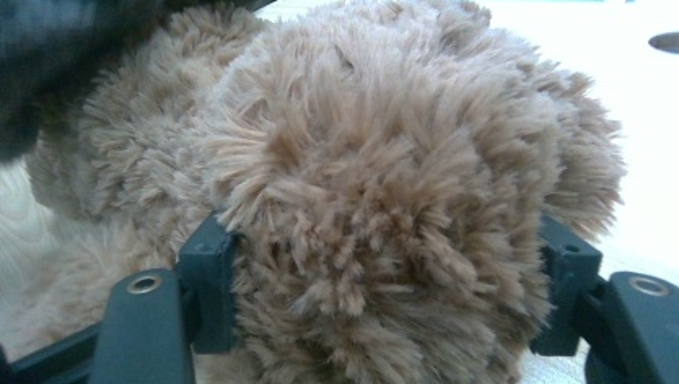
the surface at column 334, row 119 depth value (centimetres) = 7
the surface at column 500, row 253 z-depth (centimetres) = 7
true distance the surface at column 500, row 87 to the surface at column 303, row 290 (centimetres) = 6
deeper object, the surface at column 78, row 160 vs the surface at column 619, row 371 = surface at column 78, row 160
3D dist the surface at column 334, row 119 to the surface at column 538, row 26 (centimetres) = 37
